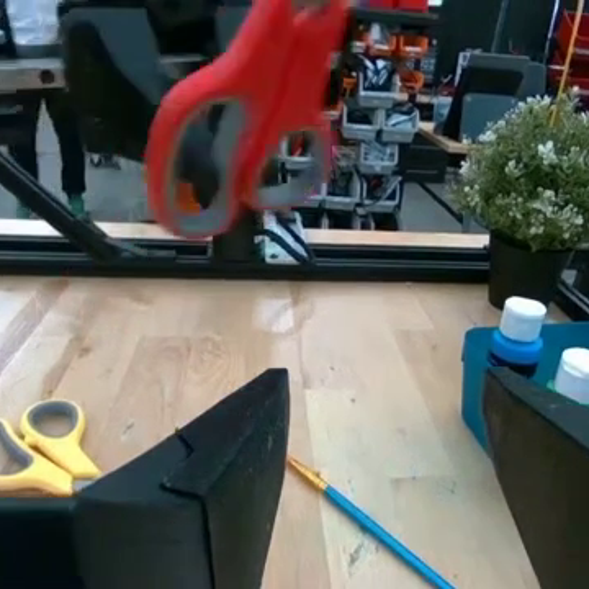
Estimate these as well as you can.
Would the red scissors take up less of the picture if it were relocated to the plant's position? Yes
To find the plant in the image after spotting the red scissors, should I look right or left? Right
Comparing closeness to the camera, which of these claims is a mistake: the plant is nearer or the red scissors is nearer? The plant is nearer
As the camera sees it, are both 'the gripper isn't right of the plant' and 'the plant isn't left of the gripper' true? Yes
